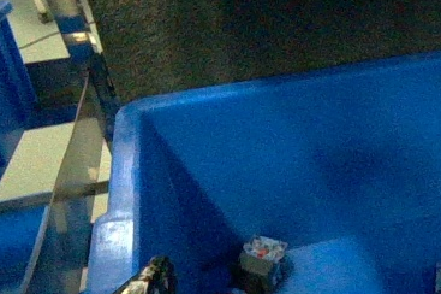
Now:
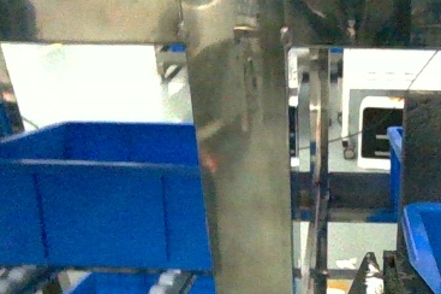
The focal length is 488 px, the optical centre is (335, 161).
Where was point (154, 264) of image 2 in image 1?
out of view
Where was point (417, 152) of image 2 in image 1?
[116, 21]
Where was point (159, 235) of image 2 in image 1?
out of view
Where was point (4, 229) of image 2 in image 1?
out of view
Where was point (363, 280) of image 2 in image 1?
on the gripper
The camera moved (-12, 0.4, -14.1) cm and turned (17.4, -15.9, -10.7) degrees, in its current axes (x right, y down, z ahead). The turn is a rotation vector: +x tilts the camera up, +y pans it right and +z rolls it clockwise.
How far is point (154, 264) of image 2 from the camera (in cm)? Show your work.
In image 1: out of view, so can't triangulate
Depth ≈ 72.9 cm
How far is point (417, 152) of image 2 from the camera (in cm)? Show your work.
In image 1: (116, 21)
Lens distortion: small
Without the rotation = (116, 21) rotated by (-17.4, 15.9, 10.7) degrees = (283, 156)
Shift in x = 283 − 417 = -134 px
Pixels from centre = 283 − 335 = -52 px
Depth = (focal length × move right − pixels from centre × move ahead) ÷ shift = (488 × (-12) − (-52) × (-14.1)) ÷ (-134) = (-5856 − 733.2) ÷ (-134) = -6589.2 ÷ (-134) = 49.2 cm
